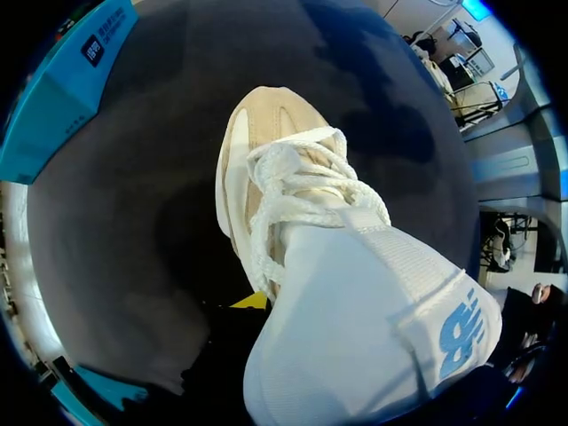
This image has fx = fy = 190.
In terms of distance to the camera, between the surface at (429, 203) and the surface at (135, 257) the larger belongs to the surface at (429, 203).
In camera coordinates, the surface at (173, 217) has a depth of 15.5 centimeters.
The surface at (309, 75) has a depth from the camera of 18.0 centimeters.
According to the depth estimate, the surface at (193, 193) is 15.9 centimeters from the camera.
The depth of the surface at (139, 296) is 14.5 centimeters.
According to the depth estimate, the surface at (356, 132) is 18.5 centimeters from the camera.
